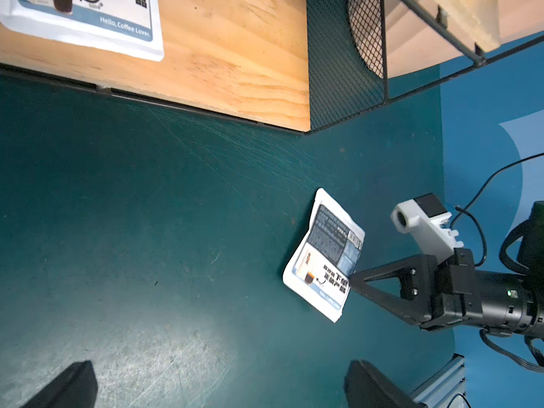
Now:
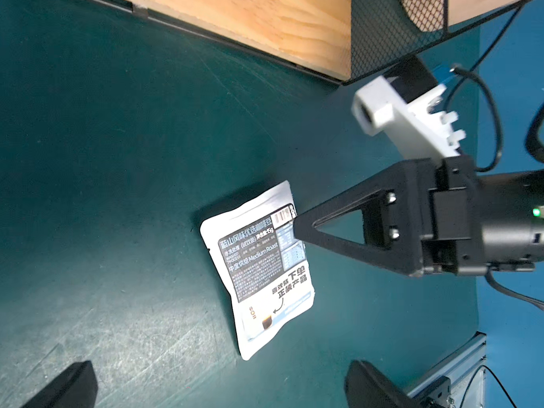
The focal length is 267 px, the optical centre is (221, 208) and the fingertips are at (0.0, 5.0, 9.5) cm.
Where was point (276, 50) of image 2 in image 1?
[236, 112]
